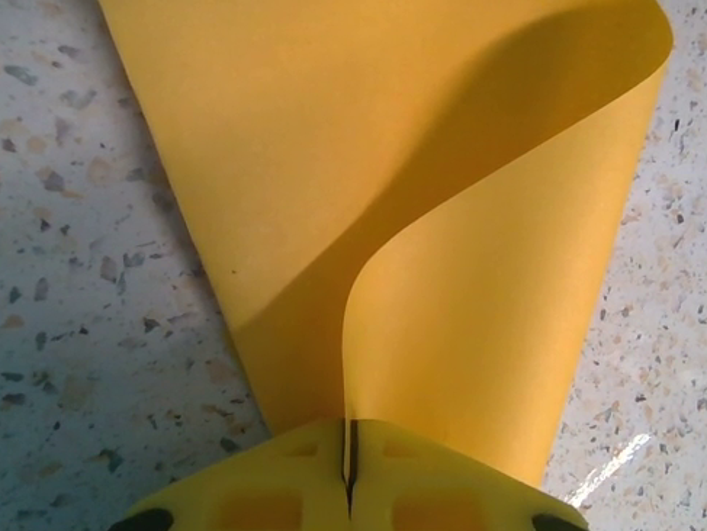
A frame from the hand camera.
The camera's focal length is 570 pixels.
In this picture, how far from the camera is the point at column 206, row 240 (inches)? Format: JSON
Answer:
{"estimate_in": 3.3}
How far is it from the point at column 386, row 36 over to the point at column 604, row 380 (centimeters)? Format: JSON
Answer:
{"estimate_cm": 8.3}
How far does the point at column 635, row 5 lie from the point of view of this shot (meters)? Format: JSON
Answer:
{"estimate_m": 0.113}
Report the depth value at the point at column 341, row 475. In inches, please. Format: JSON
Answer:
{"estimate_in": 2.8}
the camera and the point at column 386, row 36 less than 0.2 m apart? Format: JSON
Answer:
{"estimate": true}
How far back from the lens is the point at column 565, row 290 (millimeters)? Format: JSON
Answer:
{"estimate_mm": 107}
